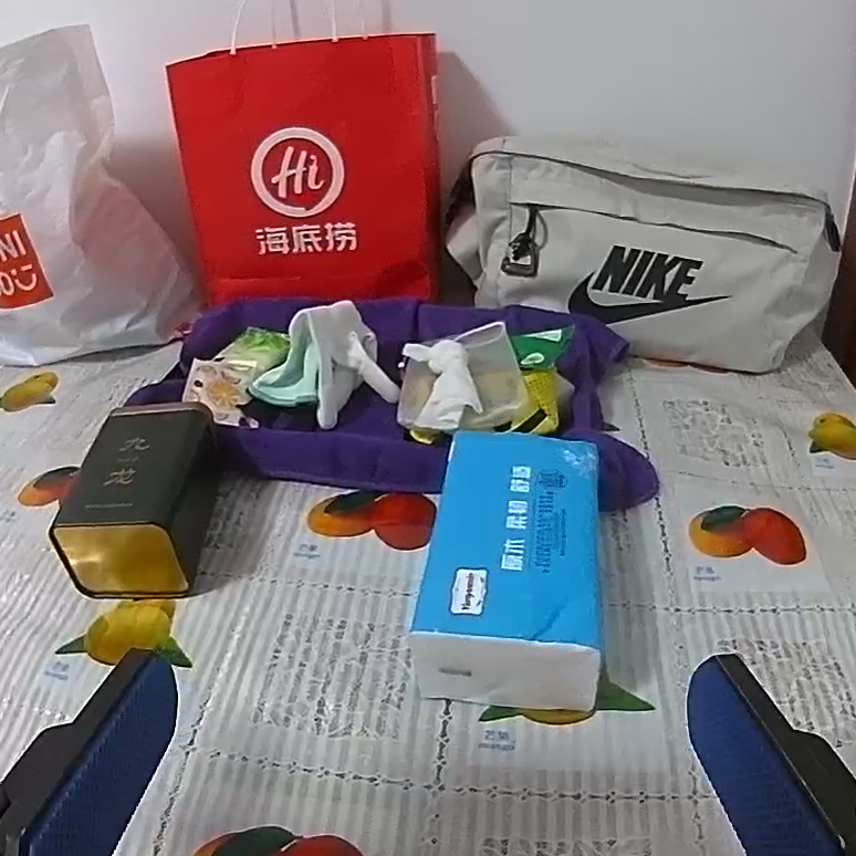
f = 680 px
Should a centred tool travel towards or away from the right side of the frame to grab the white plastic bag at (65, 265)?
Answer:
away from
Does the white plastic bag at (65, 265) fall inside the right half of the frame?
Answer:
no
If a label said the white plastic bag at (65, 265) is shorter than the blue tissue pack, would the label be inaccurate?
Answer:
yes
